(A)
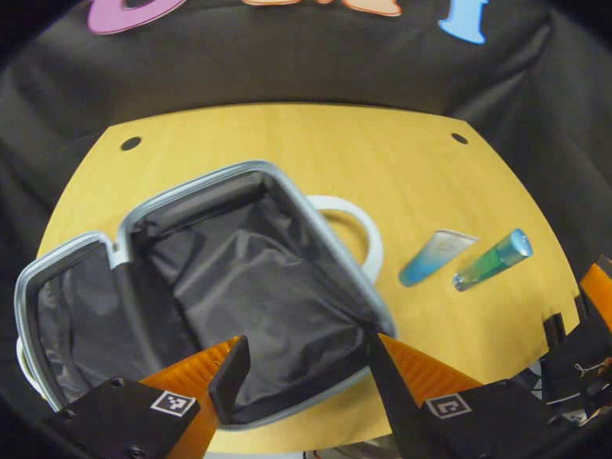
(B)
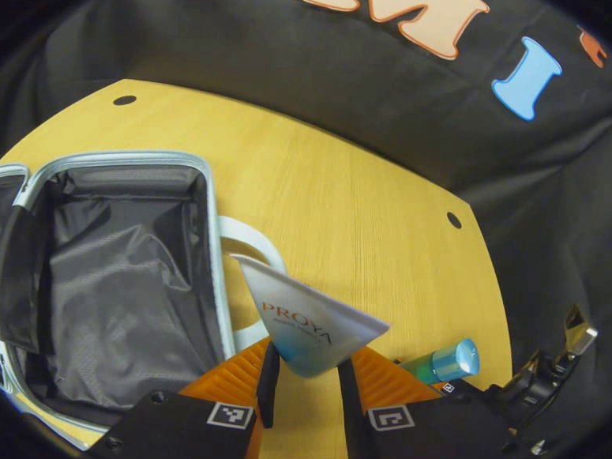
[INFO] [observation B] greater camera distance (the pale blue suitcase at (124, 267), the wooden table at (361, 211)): The wooden table
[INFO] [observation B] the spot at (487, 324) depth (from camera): 0.383 m
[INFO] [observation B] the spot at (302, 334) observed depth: 0.094 m
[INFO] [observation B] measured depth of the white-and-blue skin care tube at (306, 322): 0.088 m
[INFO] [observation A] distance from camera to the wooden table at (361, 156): 0.473 m
